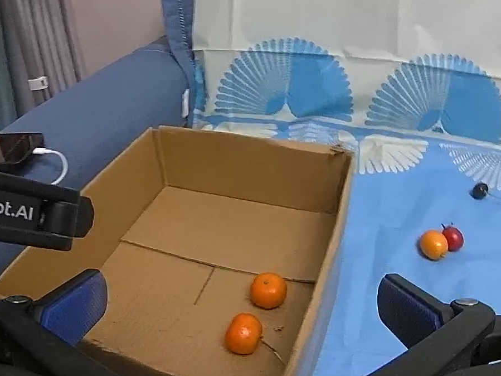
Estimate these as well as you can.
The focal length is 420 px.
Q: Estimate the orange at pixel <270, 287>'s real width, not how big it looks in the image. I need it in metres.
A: 0.040 metres
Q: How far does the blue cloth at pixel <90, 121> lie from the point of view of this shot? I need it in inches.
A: Approximately 23.5 inches.
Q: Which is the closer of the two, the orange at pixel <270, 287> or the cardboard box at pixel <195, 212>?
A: The nearer one is the orange.
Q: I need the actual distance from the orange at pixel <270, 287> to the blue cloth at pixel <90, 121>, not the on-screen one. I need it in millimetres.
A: Looks like 366 millimetres.
